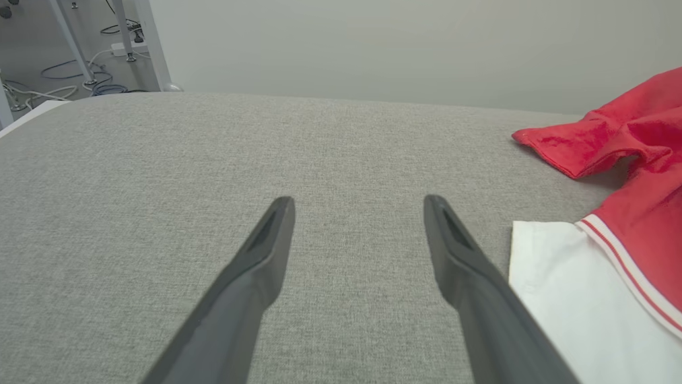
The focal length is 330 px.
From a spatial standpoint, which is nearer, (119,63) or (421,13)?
(421,13)

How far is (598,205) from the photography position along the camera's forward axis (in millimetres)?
248

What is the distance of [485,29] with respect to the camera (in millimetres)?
529

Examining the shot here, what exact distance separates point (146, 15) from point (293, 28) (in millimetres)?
266

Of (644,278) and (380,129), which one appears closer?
(644,278)

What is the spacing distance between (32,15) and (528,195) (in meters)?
2.67

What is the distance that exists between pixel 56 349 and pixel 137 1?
0.61 m

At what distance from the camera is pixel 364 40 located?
0.56 meters

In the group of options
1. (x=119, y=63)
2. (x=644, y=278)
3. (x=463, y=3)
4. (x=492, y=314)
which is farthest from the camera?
(x=119, y=63)

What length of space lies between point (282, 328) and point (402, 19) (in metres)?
0.53

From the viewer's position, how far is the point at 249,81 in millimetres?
638

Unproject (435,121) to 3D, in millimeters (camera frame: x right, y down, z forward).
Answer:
(102, -76, 351)

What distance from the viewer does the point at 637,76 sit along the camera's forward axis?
0.55m

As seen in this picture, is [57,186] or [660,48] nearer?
[57,186]

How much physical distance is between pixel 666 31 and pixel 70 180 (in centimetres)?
82.4

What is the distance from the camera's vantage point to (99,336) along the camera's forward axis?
0.544 ft

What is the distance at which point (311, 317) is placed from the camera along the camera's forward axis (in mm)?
177

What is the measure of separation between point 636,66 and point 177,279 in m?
0.75

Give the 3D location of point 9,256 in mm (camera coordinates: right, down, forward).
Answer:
(-207, 40, 199)

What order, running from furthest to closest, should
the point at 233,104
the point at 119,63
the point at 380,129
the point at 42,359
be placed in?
the point at 119,63 → the point at 233,104 → the point at 380,129 → the point at 42,359

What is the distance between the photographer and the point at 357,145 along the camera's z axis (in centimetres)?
29.9

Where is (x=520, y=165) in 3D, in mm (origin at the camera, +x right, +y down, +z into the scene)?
(157, -24, 285)

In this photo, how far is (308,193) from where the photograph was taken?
245 mm
